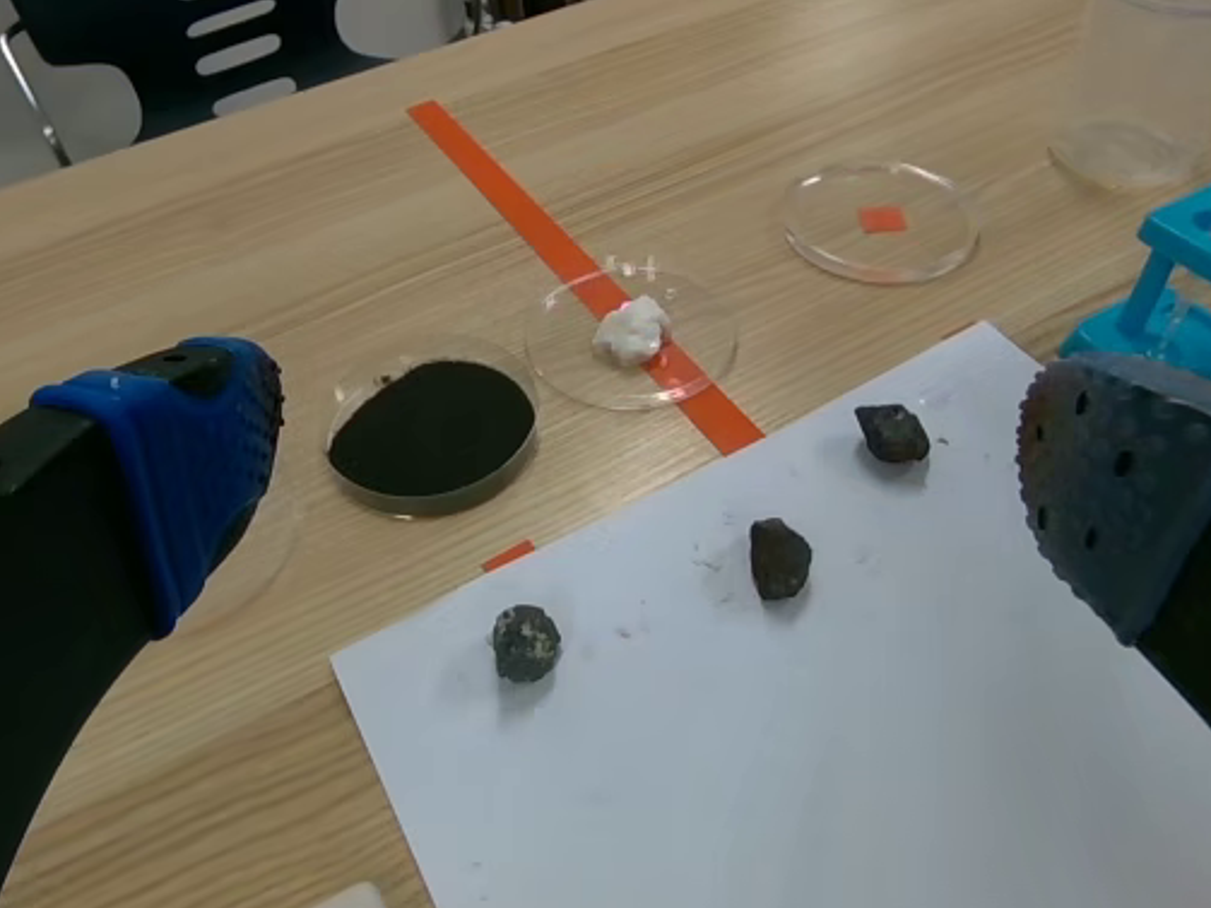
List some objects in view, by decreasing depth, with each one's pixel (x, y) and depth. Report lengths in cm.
- petri dish: [875, 222]; 45.9 cm
- petri dish: [559, 331]; 42.2 cm
- white cotton ball: [629, 335]; 39.9 cm
- black powder: [436, 427]; 38.2 cm
- petri dish: [439, 427]; 38.2 cm
- petri dish: [275, 528]; 35.5 cm
- black rock: [894, 434]; 34.5 cm
- black rock: [781, 559]; 31.1 cm
- black rock: [526, 641]; 29.1 cm

